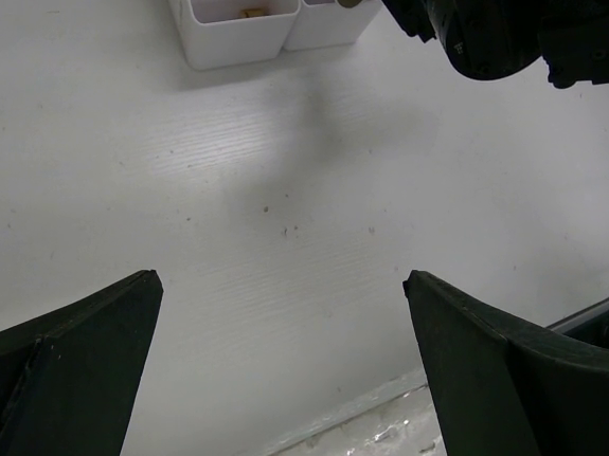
> Calculate the distance from the point at 14,423 to the point at 90,402. I need it in centimeters. Answer in JSON.
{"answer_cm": 2.7}
> Is the point at 304,186 nearer to the point the photo was taken from than the point at 226,409? Answer in JSON.
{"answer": false}
> What is the depth value of the point at 419,403? I need it in centimeters. Answer in JSON.
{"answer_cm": 39.9}
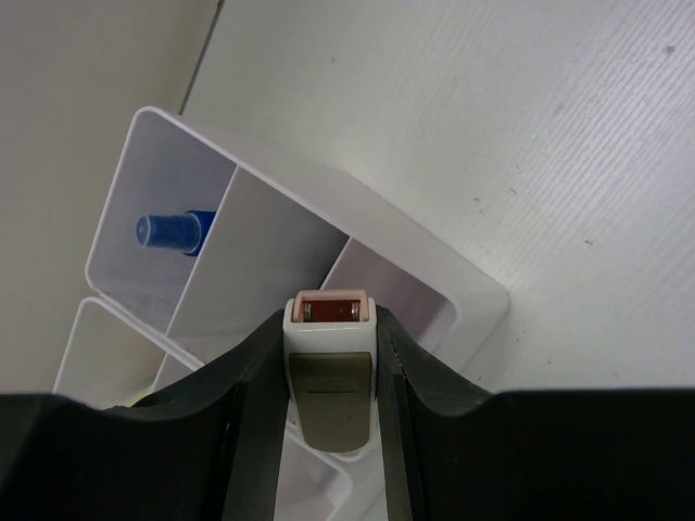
> Calculate the distance from the point at 647,47 to the point at 592,331. I need it in centimeters. Answer in JSON.
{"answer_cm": 12.7}
> Is the point at 304,383 nearer to the point the photo was taken from than the point at 667,372? Answer in JSON.
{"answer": true}
> What is the depth value of the point at 254,100? I need it in centimeters. Answer in JSON.
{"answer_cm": 33.7}
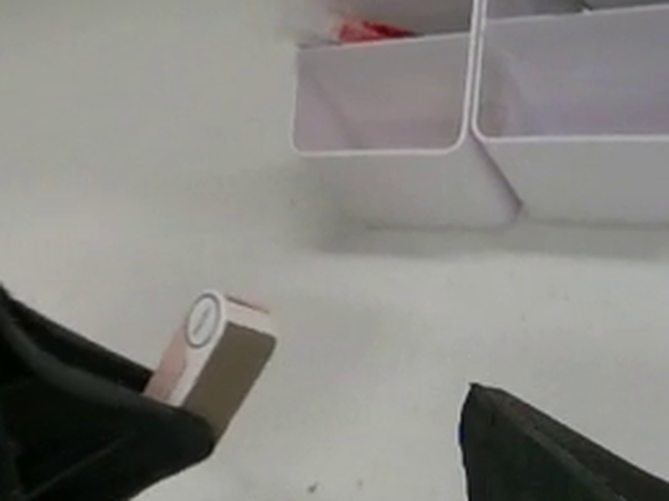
> Calculate the distance from the point at 96,8 to the point at 150,88. I need it in centimeters. Answer in JSON.
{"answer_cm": 13.1}
> Is the point at 274,93 nearer to the point the photo was taken from than the point at 490,127? Answer in JSON.
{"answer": false}
> What is the depth value of the point at 158,75? I need it in centimeters. Answer in JSON.
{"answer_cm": 70.5}
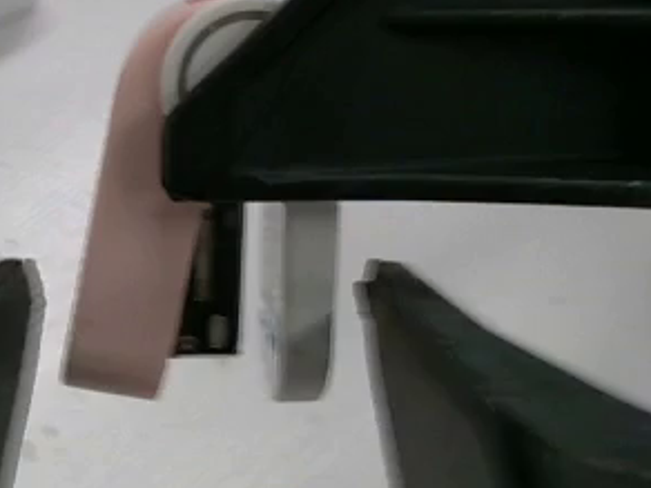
> Calculate the distance from the point at 88,114 to the point at 513,145. I need it in centimeters. Answer in JSON.
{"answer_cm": 32.2}
> Is the point at 609,172 nearer to the point the photo was taken from than the point at 261,442? Answer in JSON.
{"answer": true}
> What is the depth value of the point at 540,477? I need it in centimeters. Answer in JSON.
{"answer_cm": 7.2}
